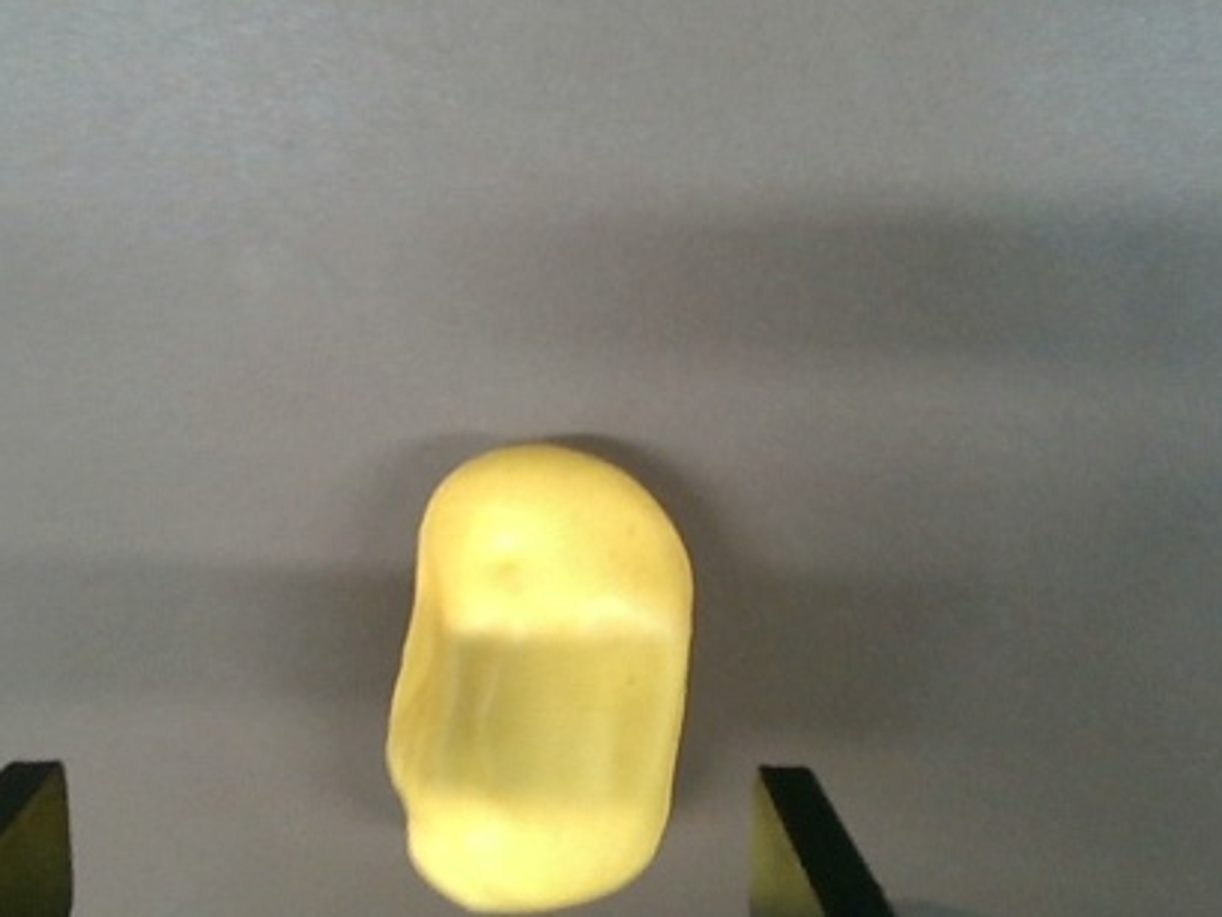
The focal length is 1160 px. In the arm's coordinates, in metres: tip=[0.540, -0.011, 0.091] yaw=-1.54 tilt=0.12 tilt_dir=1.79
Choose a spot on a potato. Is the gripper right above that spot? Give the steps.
Potato: pixel (542, 676)
Where the gripper would land: (465, 699)
Gap right in the image ≈ 0.015 m
Gap up in the image ≈ 0.006 m
Image right, in the arm's axes = (cos(yaw), sin(yaw)) = (cos(-1.54), sin(-1.54)) = (0.031, -1.000)
Image up, in the arm's axes = (-sin(yaw), cos(yaw)) = (1.000, 0.031)
Move = gap right · image right + gap up · image up = 0.015 · (0.031, -1.000) + 0.006 · (1.000, 0.031) = (0.006, -0.015) m
Target = tip + move = (0.540, -0.011) + (0.006, -0.015) = (0.546, -0.026) m
Distance to move = √(0.006² + (-0.015)²) = 0.016 m
Lined up (within 0.02 m)? 0.016 < 0.02, so yes
